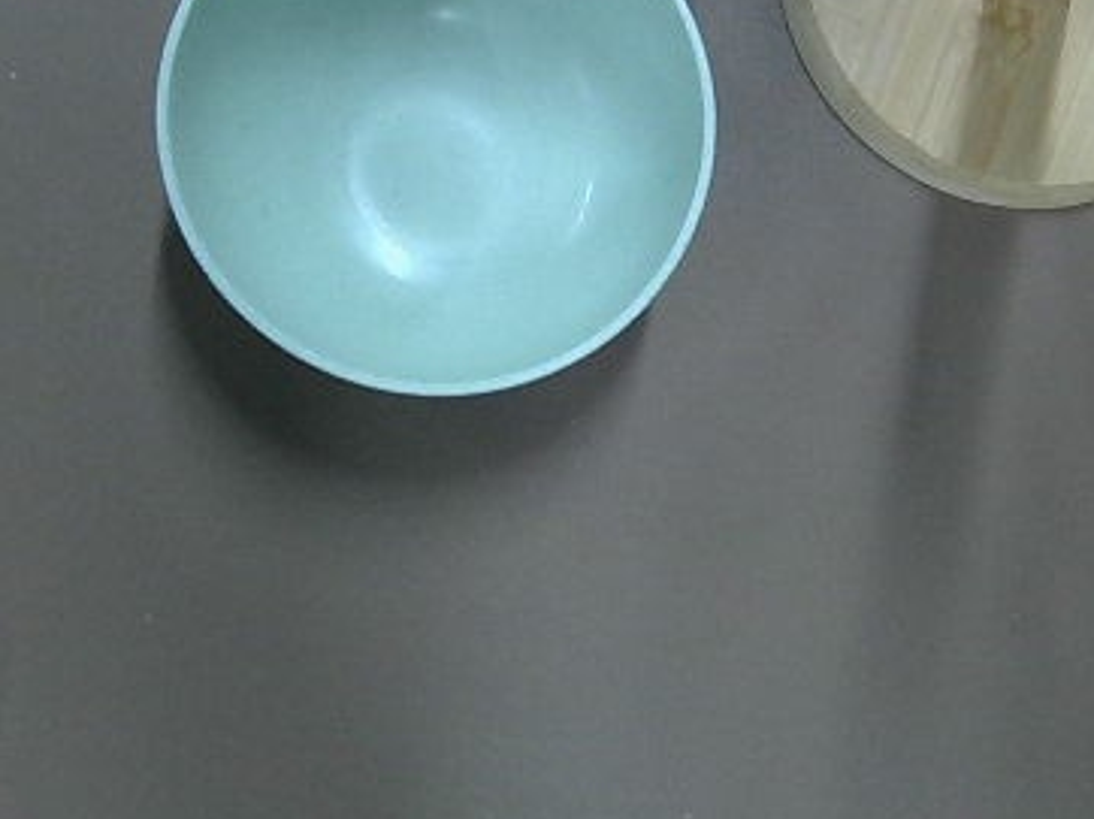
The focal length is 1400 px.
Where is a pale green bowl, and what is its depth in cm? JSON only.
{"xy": [433, 92], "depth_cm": 38.3}
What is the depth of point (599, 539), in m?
0.39
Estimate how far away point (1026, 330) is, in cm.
40.7
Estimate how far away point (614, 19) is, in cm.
35.9
